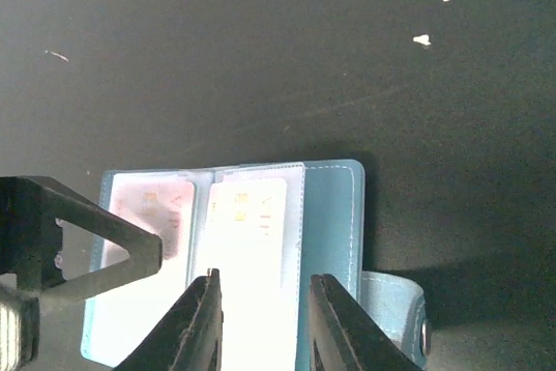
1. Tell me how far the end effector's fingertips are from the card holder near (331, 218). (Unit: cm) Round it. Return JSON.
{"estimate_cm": 7}
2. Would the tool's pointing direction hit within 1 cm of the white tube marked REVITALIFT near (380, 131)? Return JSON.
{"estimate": null}
